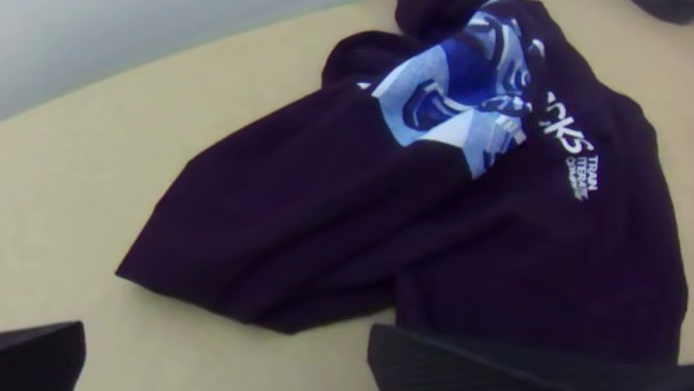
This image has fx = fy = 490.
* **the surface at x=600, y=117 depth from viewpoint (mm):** 341
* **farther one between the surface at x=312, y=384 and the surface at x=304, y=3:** surface at x=304, y=3
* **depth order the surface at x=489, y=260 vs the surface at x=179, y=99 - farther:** surface at x=179, y=99
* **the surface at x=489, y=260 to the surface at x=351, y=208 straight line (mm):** 92
